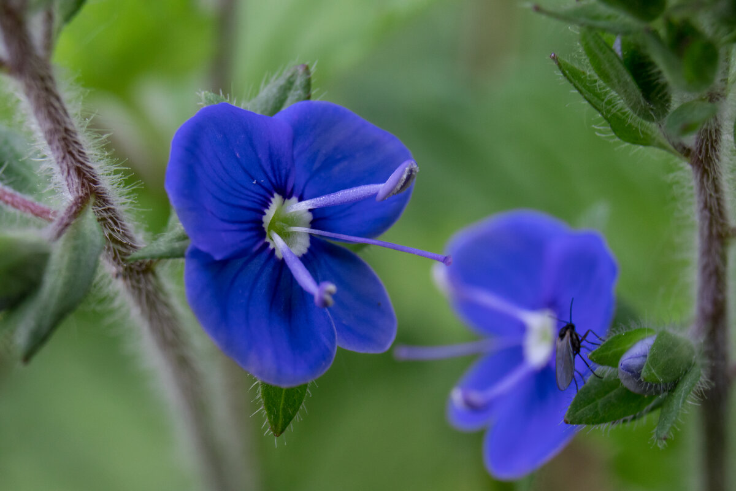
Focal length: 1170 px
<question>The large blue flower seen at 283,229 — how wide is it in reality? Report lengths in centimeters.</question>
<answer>1.1 cm</answer>
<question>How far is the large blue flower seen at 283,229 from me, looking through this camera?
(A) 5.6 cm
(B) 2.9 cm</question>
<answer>A</answer>
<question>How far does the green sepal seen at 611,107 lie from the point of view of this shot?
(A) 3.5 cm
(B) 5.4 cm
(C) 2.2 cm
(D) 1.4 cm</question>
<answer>B</answer>
